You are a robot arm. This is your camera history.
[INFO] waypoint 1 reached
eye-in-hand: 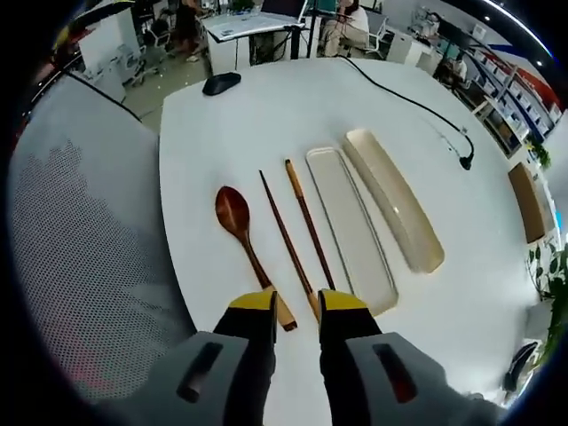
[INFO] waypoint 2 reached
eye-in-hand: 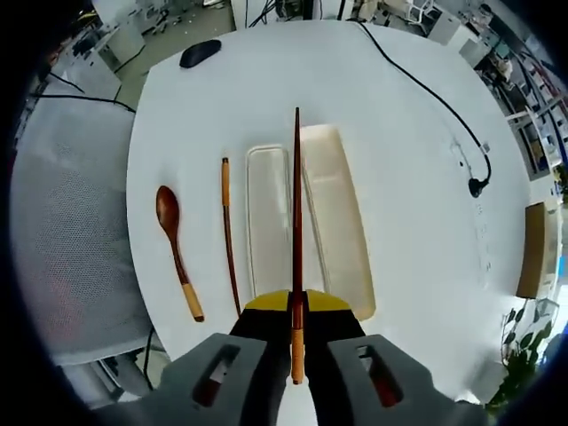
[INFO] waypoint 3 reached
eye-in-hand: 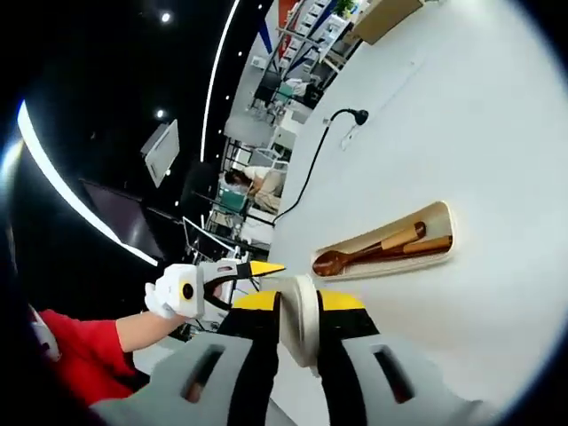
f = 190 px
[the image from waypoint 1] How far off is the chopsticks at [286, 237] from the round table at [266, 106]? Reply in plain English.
I get 26.2cm.
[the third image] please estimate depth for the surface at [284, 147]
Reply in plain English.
Its depth is about 376.7cm.
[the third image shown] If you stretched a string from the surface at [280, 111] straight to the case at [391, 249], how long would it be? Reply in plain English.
Looks like 476.7cm.
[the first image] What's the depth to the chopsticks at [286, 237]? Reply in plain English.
About 21.7cm.
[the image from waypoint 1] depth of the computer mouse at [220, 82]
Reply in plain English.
About 34.0cm from the camera.
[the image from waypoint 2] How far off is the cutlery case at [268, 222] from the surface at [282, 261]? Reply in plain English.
I'd say 4.9cm.
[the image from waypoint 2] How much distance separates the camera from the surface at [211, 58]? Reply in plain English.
That's 27.7cm.
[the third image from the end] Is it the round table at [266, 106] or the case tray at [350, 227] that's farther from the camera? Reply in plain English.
The round table sits farther back.
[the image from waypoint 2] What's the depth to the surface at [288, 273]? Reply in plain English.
It's about 20.8cm away.
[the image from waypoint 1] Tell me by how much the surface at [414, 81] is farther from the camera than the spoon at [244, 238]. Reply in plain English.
Just about 29.5cm.
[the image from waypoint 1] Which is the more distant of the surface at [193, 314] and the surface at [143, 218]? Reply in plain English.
That's the surface at [143, 218].
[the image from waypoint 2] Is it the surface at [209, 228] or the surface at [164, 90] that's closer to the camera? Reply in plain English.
The nearer one is the surface at [209, 228].
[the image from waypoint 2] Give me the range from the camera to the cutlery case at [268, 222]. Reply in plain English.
Estimated at 21.8cm.
